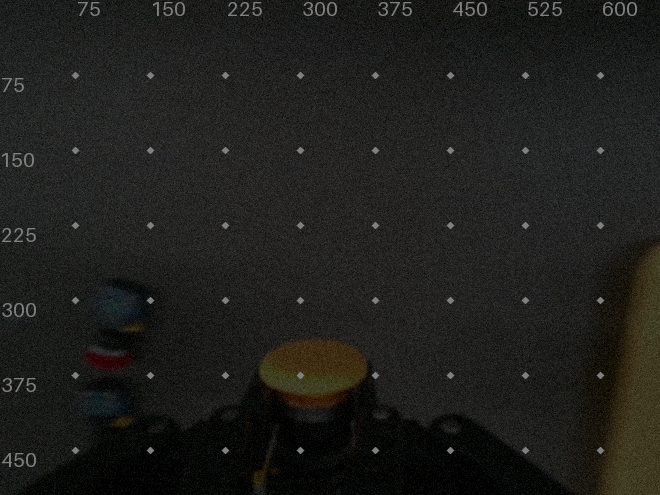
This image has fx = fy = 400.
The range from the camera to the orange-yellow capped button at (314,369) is 14.1 cm.
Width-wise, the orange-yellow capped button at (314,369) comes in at 3.8 cm.
